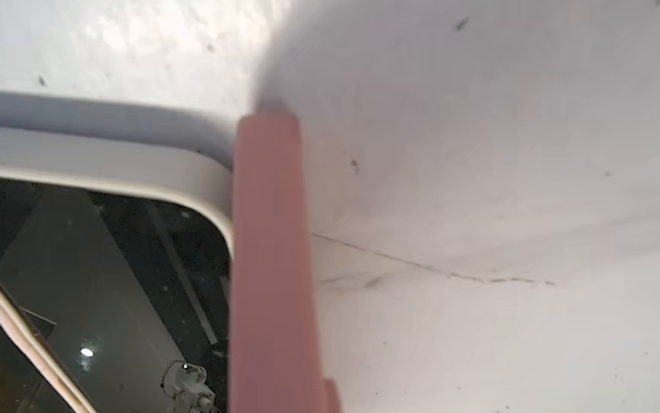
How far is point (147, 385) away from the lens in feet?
0.535

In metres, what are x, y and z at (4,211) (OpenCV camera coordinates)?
(-0.071, 0.001, 0.108)

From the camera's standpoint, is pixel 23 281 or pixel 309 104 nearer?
pixel 309 104

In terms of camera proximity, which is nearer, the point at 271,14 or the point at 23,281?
the point at 271,14

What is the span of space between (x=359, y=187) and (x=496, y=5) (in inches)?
1.57

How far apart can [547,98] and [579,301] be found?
53mm

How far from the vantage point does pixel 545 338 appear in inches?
5.08

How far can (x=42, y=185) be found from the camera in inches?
3.91

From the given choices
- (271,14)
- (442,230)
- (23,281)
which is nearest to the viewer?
(271,14)

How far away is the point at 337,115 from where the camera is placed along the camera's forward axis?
92 mm

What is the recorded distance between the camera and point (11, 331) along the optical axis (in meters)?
0.149

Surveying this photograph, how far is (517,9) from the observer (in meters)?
0.075

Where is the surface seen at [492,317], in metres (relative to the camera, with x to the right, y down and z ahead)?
(0.040, 0.026, 0.126)

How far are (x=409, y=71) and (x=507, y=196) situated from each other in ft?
0.102

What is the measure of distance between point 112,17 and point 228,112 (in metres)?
0.023

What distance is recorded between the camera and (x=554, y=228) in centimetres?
10.2

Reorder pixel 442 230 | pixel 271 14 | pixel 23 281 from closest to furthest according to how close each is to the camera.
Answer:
pixel 271 14
pixel 442 230
pixel 23 281

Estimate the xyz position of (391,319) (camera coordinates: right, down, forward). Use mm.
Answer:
(16, 29, 135)

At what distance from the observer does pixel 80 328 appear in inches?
5.64

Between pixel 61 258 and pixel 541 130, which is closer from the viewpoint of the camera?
pixel 541 130

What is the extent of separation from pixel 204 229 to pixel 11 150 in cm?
4.0

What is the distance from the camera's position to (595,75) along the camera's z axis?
3.15 inches
